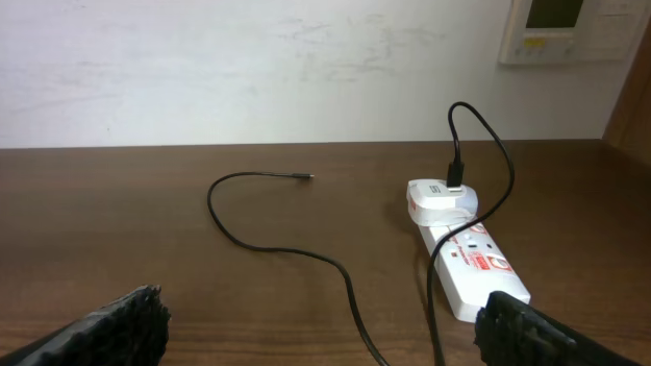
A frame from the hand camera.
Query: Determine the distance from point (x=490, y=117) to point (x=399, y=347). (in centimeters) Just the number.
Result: 49.4
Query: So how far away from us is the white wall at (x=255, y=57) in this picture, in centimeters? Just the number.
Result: 55.3
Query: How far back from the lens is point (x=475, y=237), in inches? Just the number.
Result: 13.6
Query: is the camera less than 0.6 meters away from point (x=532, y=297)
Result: yes
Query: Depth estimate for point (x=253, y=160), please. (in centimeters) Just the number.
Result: 56.6
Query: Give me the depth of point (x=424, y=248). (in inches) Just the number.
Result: 14.7
